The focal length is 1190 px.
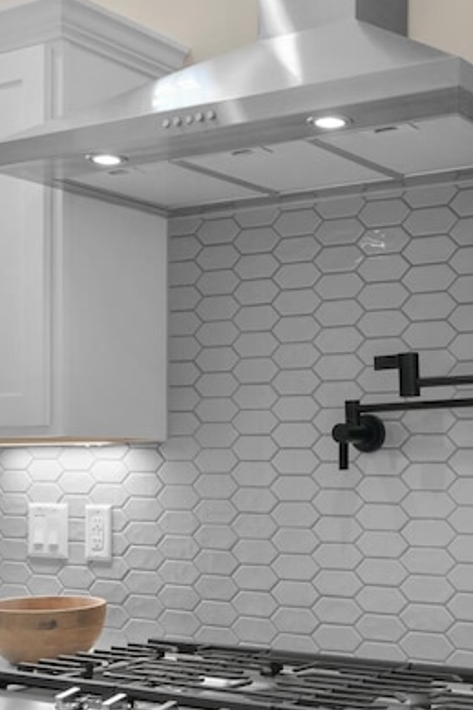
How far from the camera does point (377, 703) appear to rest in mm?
1776

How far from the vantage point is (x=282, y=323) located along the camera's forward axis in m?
2.52

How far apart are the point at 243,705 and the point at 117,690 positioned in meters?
0.28

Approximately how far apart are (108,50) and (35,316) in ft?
1.94

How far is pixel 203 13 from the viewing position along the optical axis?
2.74m

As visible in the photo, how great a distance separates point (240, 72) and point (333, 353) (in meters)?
0.61

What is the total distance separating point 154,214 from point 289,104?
0.81m

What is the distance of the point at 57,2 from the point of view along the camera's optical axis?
8.16ft

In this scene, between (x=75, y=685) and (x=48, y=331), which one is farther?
(x=48, y=331)

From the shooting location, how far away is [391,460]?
7.60 ft

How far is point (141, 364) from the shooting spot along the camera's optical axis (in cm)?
263

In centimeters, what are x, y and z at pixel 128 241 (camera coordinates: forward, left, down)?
(262, 23, -24)

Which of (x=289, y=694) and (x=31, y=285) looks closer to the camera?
(x=289, y=694)

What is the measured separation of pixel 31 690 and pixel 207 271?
3.34 feet

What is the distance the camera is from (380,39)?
199 cm

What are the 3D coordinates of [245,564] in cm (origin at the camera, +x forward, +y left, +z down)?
(251, -2, 45)

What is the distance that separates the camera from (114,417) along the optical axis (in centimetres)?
254

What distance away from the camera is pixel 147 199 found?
8.52 feet

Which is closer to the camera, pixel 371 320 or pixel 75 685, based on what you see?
pixel 75 685

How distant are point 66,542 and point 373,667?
0.94m

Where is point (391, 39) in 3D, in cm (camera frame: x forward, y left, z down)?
(199, -26, -51)
